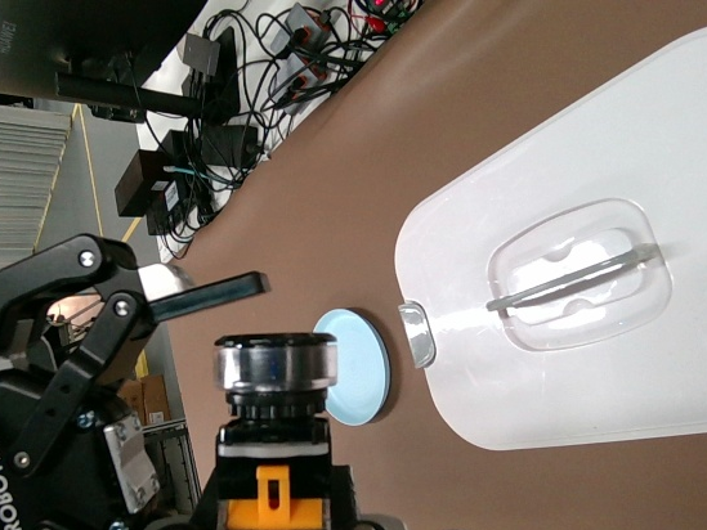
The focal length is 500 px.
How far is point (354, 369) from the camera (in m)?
0.772
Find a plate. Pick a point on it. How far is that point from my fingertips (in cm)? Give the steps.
Where the fingertips would meet: pixel (282, 492), depth ~ 16.4 cm
Plate: pixel (358, 392), depth ~ 77.1 cm
Ahead = object depth - fingertip depth = 77.1 - 16.4 = 60.7 cm
Right of the fingertips ~ 7.8 cm
Down from the fingertips ~ 6.7 cm
Straight-line distance = sqrt(ahead**2 + right**2 + down**2) = sqrt(60.7**2 + 7.8**2 + 6.7**2) = 61.6 cm
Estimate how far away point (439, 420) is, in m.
0.663
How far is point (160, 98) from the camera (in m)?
1.012
